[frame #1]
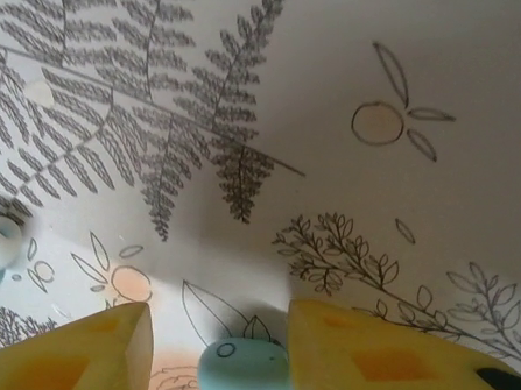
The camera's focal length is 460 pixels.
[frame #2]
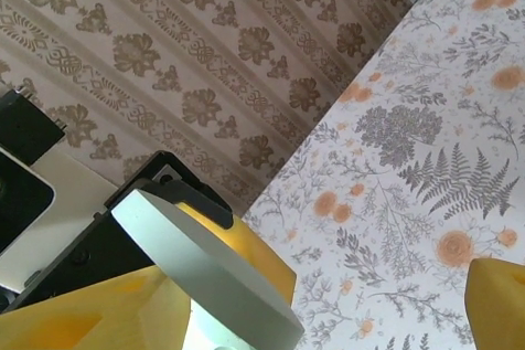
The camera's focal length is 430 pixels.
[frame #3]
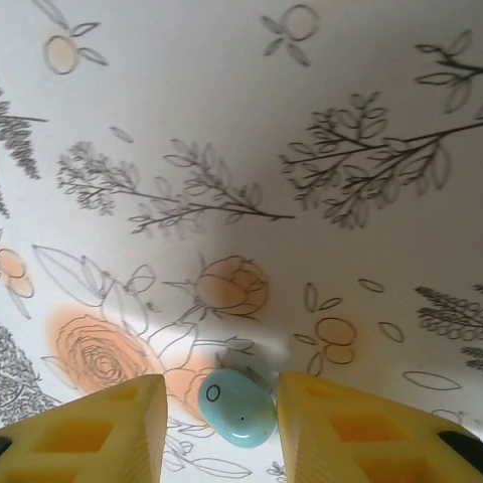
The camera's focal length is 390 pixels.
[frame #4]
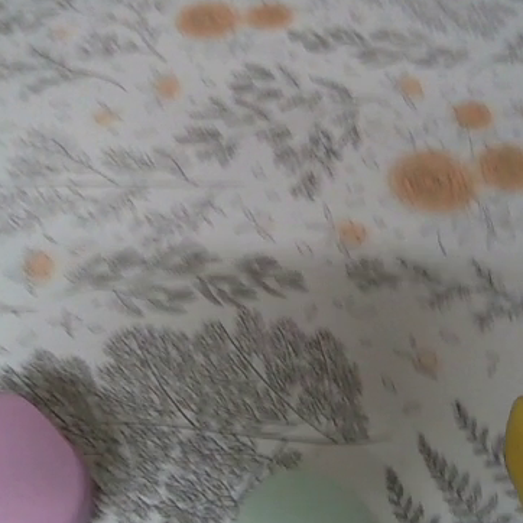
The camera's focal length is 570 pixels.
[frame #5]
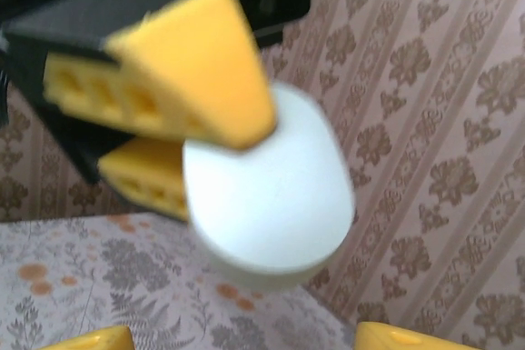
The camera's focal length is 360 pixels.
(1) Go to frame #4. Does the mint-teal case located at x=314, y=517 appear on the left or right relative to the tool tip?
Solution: right
